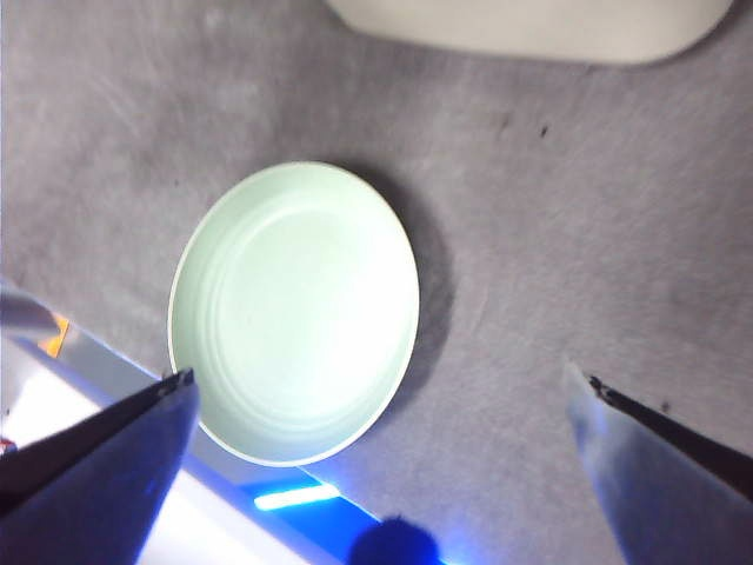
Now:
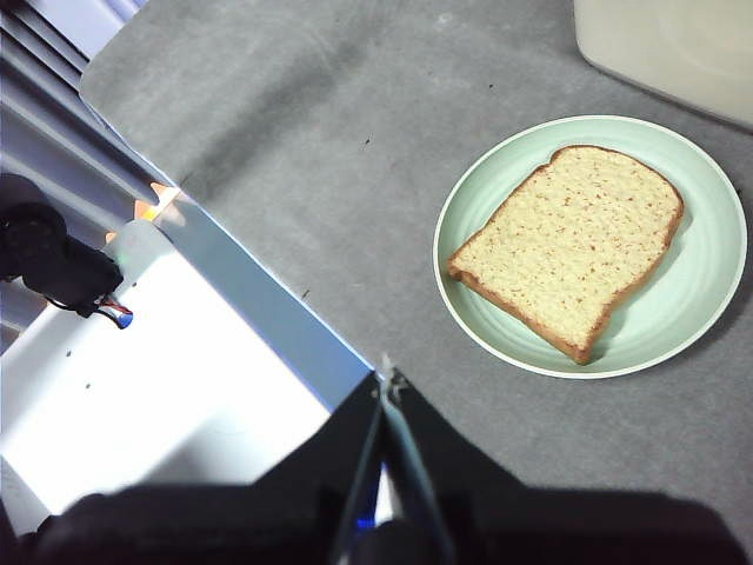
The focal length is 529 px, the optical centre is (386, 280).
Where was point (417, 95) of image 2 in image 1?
[209, 116]
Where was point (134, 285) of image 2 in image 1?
[8, 412]
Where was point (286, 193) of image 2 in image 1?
[117, 266]
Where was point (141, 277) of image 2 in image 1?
[15, 402]
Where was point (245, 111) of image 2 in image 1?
[54, 185]
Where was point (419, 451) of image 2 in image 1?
on the gripper
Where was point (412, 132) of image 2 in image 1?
[215, 160]
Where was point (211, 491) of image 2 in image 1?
on the gripper
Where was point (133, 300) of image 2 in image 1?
[11, 428]
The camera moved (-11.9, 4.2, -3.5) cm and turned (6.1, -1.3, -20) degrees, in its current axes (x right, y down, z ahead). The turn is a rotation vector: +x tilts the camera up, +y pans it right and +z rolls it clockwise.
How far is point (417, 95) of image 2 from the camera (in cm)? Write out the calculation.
In image 1: (209, 116)
Lens distortion: small
Corrected for the turn = (209, 116) rotated by (-6.1, 1.3, 20) degrees = (282, 130)
Shift in x = 282 - 417 = -135 px
Pixels from centre = 282 - 386 = -104 px
Depth = (focal length · move right - pixels from centre · move ahead) / shift = (529 · (-11.9) - (-104) · (-3.5)) / (-135) = (-6295.1 - 364) / (-135) = -6659.1 / (-135) = 49.3 cm
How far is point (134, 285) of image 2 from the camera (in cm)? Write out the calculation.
In image 1: (8, 412)
Lens distortion: small
Corrected for the turn = (8, 412) rotated by (-6.1, 1.3, 20) degrees = (-13, 332)
Shift in x = -13 - 134 = -147 px
Pixels from centre = -13 - 386 = -399 px
Depth = (focal length · move right - pixels from centre · move ahead) / shift = (529 · (-11.9) - (-399) · (-3.5)) / (-147) = (-6295.1 - 1396.5) / (-147) = -7691.6 / (-147) = 52.3 cm
